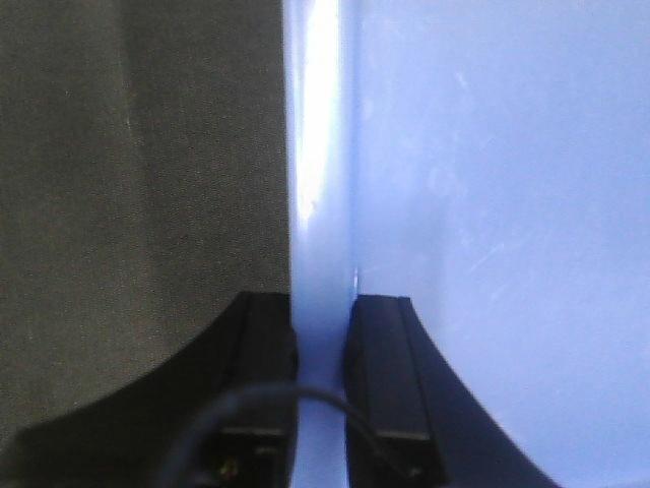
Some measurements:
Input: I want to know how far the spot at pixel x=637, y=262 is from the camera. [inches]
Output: ~6 inches
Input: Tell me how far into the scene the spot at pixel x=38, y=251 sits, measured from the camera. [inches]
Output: ~12 inches
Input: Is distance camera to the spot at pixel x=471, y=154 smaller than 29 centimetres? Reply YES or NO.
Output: YES
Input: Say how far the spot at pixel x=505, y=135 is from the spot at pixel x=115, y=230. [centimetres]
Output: ~22 centimetres
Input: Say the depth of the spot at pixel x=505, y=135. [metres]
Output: ~0.14 metres
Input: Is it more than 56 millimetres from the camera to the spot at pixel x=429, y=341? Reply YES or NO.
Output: YES
